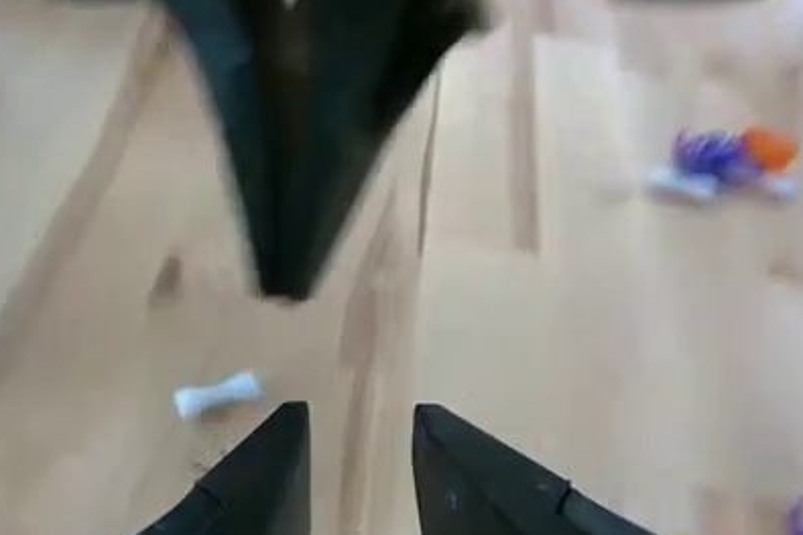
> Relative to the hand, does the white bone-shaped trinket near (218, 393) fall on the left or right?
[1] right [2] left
2
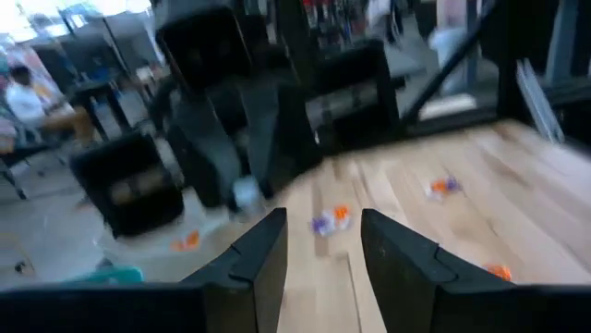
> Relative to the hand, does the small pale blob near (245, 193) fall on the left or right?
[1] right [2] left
2
